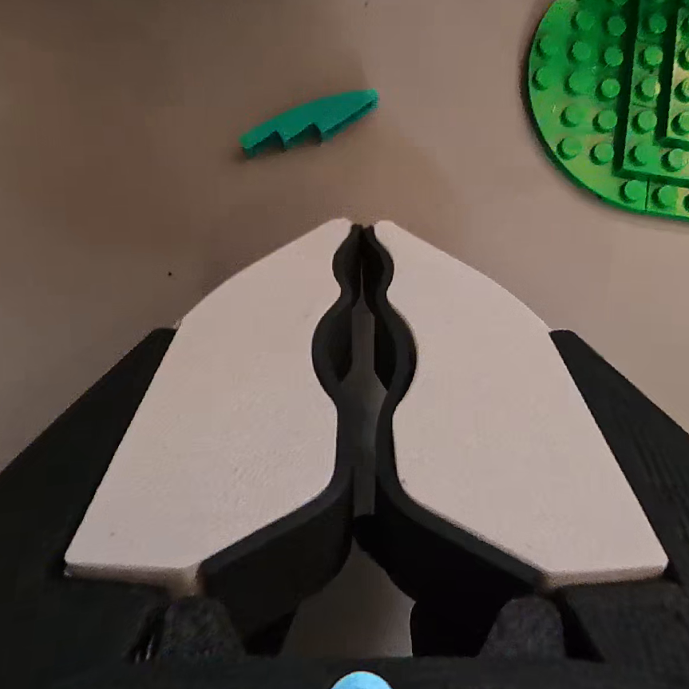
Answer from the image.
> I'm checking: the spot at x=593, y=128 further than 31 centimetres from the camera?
No
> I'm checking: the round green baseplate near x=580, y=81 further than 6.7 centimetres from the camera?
Yes
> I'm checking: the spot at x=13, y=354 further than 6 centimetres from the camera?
Yes
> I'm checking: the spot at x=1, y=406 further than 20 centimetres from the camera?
No
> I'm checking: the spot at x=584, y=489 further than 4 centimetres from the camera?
Yes
